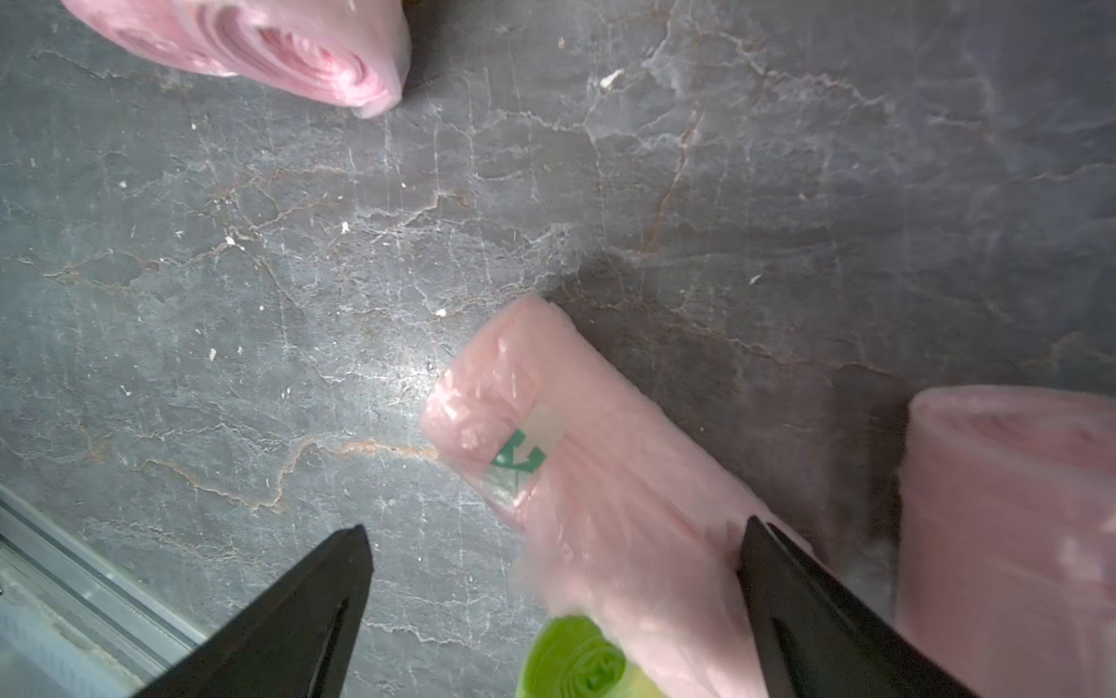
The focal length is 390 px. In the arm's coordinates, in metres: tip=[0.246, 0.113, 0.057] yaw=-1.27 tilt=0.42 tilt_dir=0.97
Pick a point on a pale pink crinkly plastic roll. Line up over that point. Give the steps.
Pale pink crinkly plastic roll: at (323, 49)
Where the gripper would land: (556, 549)
Offset right in the image ~ -0.072 m
Offset up in the image ~ 0.123 m
Image right, in the arm's axes = (cos(yaw), sin(yaw)) = (cos(-1.27), sin(-1.27)) = (0.296, -0.955)
Image up, in the arm's axes = (-sin(yaw), cos(yaw)) = (0.955, 0.296)
Move = offset right * image right + offset up * image up = -0.072 * (0.296, -0.955) + 0.123 * (0.955, 0.296) = (0.096, 0.105) m
Target = tip + move = (0.246, 0.113) + (0.096, 0.105) = (0.342, 0.218) m
Length of the move = sqrt(0.096**2 + 0.105**2) = 0.142 m
Already lined up (within 0.02 m)? 0.142 >= 0.02, so no
